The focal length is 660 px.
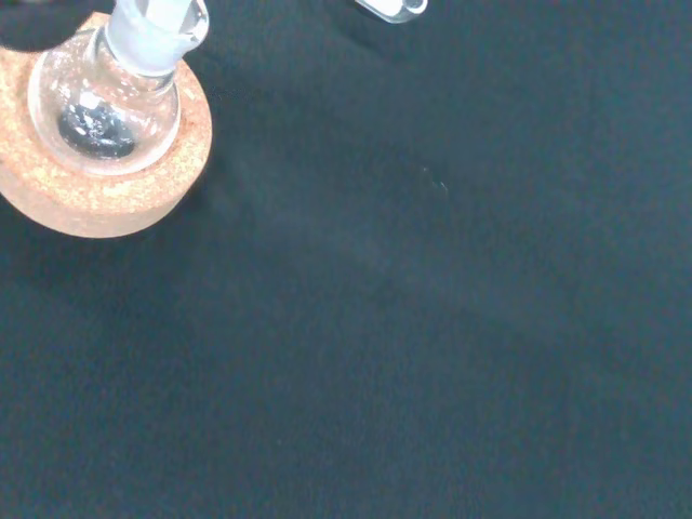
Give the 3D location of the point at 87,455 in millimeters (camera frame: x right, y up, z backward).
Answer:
(-92, -68, -233)

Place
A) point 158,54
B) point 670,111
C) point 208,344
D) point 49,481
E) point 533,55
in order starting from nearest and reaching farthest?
point 158,54 < point 49,481 < point 208,344 < point 533,55 < point 670,111

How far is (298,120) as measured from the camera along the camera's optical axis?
1.022 ft

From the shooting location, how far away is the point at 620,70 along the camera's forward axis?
1.465 feet

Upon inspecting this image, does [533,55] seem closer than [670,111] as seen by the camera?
Yes

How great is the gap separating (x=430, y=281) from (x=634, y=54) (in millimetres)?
256

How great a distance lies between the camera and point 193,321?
26.3 cm

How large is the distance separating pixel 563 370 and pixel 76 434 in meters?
0.242

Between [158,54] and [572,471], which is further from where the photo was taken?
[572,471]

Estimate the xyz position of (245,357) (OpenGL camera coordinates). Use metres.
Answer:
(-0.042, -0.040, -0.270)

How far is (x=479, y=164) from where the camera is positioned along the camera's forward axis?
0.362m

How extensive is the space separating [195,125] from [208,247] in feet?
0.167

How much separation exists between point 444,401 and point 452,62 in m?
0.188

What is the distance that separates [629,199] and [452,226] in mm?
146

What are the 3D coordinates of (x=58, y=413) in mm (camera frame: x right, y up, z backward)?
(-101, -53, -232)

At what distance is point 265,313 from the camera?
279 millimetres

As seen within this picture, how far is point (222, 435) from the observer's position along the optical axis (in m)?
0.258

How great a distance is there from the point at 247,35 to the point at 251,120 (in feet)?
0.141

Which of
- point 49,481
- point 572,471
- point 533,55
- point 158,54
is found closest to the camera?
point 158,54

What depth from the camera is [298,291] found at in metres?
0.289

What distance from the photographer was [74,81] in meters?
0.217

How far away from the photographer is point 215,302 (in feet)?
0.884

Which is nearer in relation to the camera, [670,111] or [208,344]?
[208,344]
